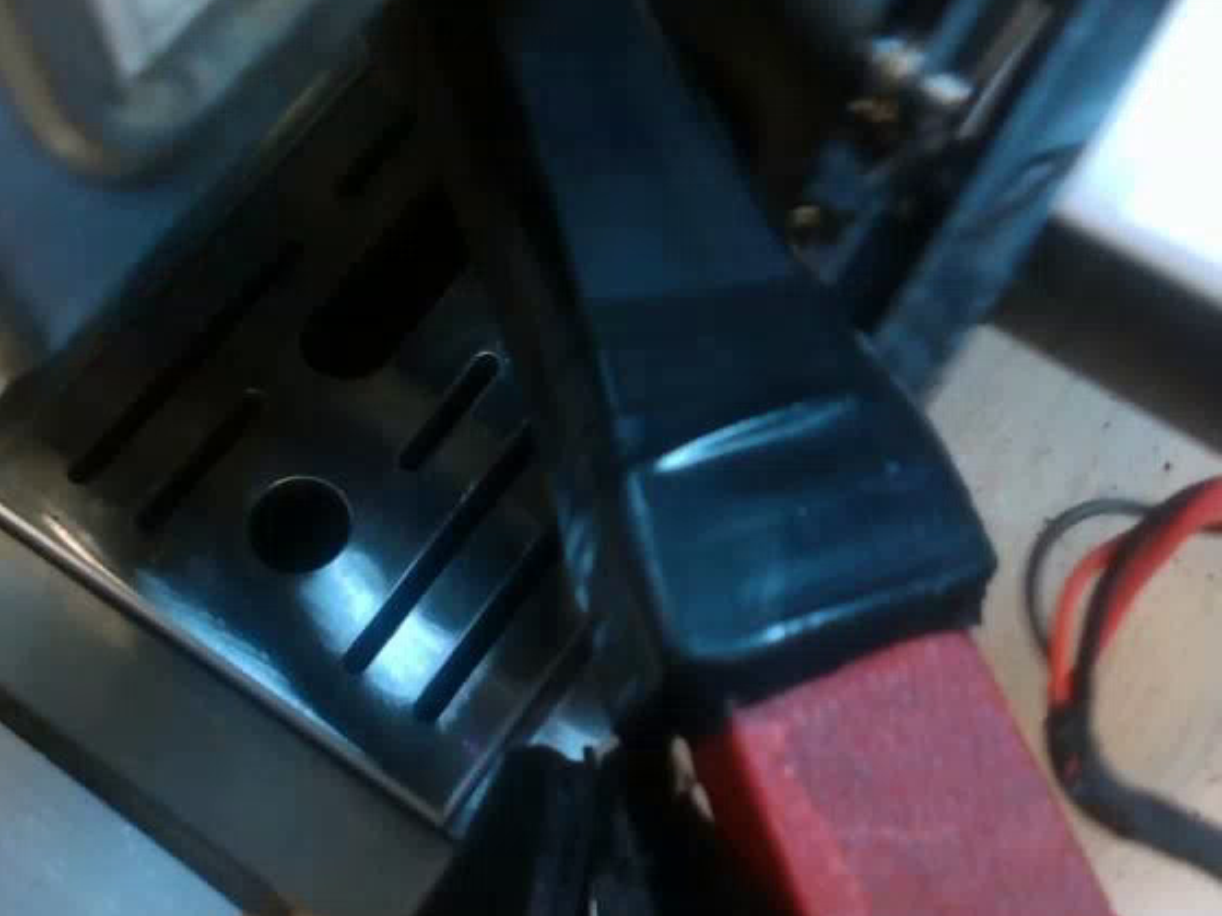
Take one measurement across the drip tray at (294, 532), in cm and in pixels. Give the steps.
Actual size ≈ 10.9 cm
Edge pixels: (168, 284), (571, 646)
Apparent size = √((571 - 168)² + (646 - 284)²) = 542 px
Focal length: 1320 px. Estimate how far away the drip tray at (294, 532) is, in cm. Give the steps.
Depth = focal length × actual size / apparent size = 1320 × 10.9 / 542 = 26.5 cm
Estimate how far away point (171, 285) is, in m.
0.265
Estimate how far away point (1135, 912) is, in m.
0.278
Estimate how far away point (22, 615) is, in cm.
24.2
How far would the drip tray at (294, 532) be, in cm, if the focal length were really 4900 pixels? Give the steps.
Depth = focal length × actual size / apparent size = 4900 × 10.9 / 542 = 98.5 cm
